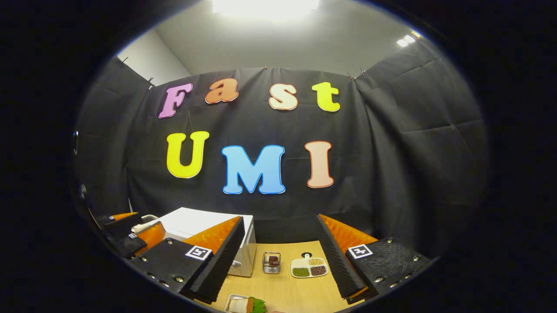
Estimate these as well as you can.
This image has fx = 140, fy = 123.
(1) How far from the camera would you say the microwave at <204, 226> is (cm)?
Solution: I'd estimate 39.6cm.
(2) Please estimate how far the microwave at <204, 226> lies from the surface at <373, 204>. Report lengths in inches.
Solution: Straight line: 36.5in.
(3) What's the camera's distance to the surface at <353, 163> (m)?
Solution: 0.759m, roughly.
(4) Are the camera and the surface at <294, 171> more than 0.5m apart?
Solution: yes
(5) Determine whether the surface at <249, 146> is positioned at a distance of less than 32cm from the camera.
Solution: no
